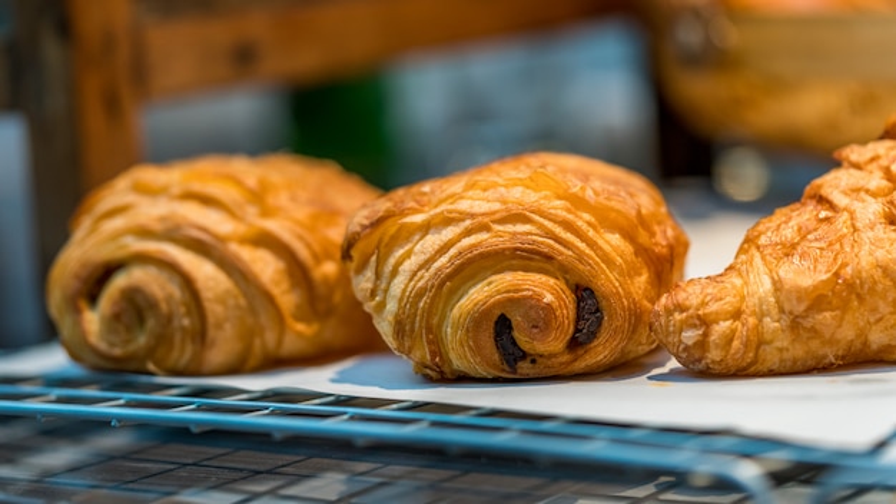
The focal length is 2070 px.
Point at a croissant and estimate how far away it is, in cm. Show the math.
Position in the image: (515, 267)
Opposite edges: (352, 278), (684, 252)
Apparent span = sqrt((684 - 352)**2 + (278 - 252)**2) = 333 px
Real span ~ 8.5 cm
Distance from the camera = focal length * real span / apparent span = 2070 * 8.5 / 333 = 52.8 cm
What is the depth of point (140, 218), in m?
0.586
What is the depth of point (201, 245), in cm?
57.5
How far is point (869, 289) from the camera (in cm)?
50.8
